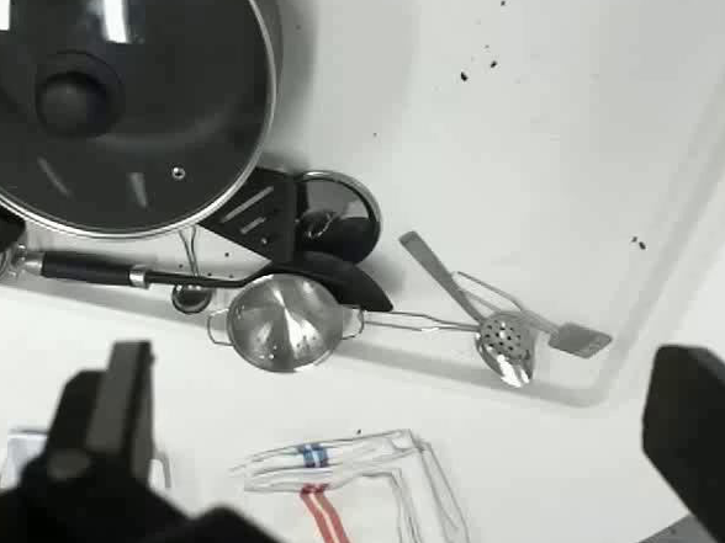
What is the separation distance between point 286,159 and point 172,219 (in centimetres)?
12.0

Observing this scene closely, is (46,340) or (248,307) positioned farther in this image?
(46,340)

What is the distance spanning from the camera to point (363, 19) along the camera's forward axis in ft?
2.183

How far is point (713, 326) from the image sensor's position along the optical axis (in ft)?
2.591

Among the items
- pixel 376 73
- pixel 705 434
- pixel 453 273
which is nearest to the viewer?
pixel 705 434

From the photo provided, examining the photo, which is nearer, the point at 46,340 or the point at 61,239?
the point at 61,239

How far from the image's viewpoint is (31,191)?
2.164ft

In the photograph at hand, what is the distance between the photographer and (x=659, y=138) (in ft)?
2.311

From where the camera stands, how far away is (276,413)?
86.9cm

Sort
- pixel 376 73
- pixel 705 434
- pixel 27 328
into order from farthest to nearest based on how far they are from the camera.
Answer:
pixel 27 328
pixel 376 73
pixel 705 434

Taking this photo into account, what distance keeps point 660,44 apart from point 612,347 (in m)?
0.256

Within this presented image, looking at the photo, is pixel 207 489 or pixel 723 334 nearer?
pixel 723 334

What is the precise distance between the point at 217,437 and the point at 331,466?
0.115 meters

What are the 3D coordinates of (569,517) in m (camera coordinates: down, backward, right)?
(0.240, -0.920, 0.197)

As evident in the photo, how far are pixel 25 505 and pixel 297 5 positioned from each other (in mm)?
598

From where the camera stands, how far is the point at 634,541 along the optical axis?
930 millimetres

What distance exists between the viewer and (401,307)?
2.592 feet

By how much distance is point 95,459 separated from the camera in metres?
0.113

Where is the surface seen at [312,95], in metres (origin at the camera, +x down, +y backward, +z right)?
(-0.136, -0.698, -0.039)

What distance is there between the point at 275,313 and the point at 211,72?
0.688 ft

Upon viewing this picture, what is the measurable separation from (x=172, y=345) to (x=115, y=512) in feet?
2.437

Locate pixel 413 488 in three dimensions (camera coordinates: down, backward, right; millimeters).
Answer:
(212, -899, 48)

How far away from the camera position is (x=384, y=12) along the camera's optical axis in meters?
0.662
